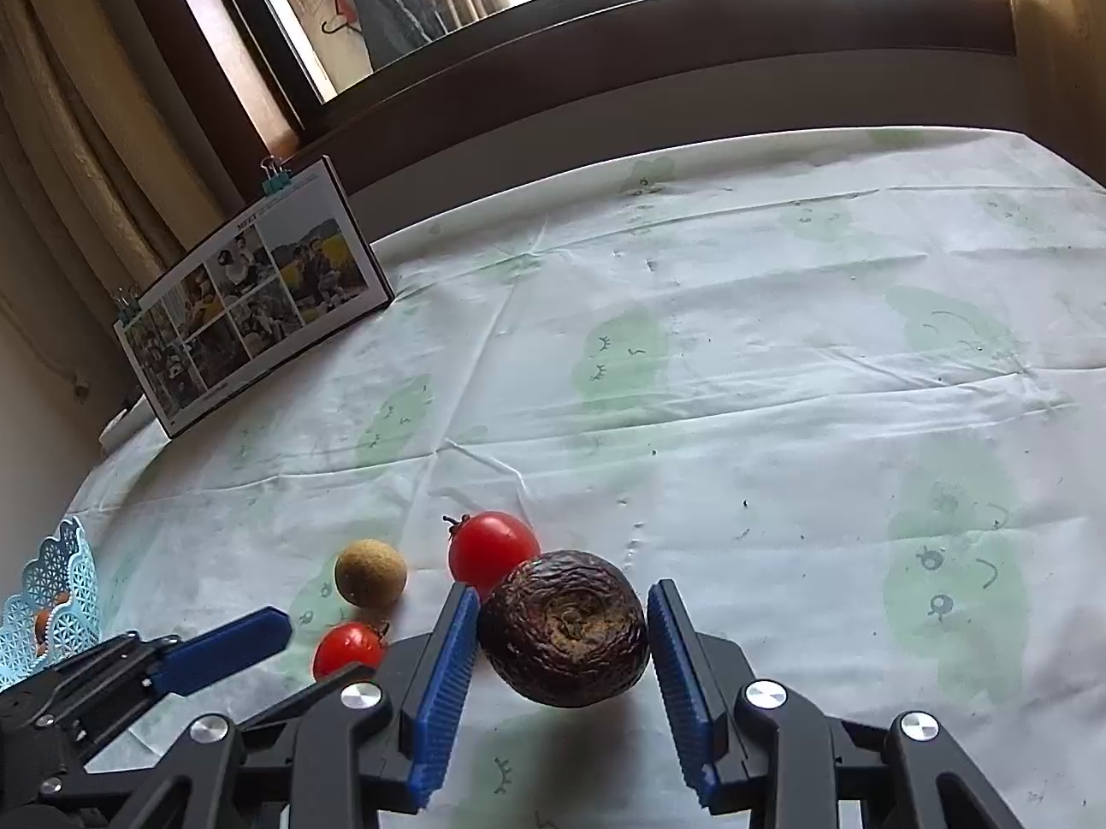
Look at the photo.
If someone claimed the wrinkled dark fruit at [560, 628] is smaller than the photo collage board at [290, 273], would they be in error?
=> no
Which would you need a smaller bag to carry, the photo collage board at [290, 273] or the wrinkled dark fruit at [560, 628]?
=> the wrinkled dark fruit
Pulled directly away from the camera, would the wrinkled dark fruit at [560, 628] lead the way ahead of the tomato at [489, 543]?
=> no
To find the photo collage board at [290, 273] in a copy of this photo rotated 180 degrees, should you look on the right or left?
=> right
